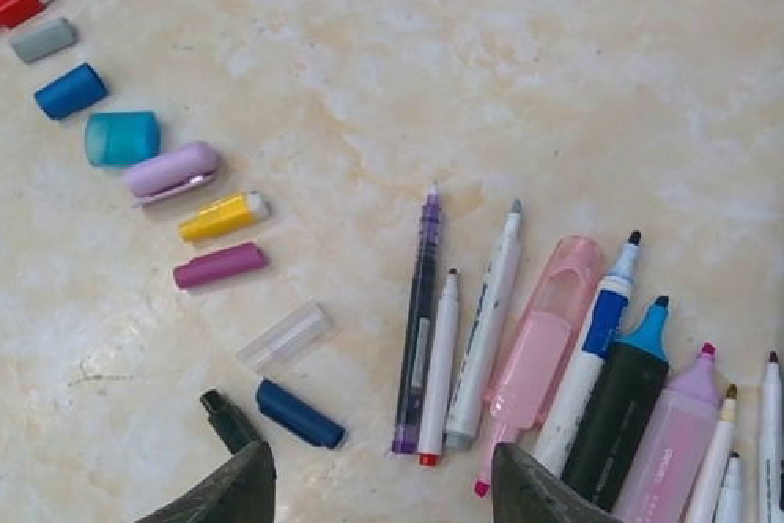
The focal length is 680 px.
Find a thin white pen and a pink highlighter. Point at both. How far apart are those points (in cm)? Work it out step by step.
Thin white pen: at (501, 273), depth: about 29.2 cm
Pink highlighter: at (520, 394), depth: about 28.0 cm
Offset across the image: about 5.2 cm
Depth offset = 29.2 - 28.0 = 1.2 cm
Distance = sqrt(offset across the image^2 + depth offset^2) = sqrt(5.2^2 + 1.2^2) = 5.3 cm
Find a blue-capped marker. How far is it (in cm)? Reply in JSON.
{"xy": [603, 320], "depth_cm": 27.8}
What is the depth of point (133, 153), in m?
0.325
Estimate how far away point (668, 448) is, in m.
0.269
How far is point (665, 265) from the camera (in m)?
0.294
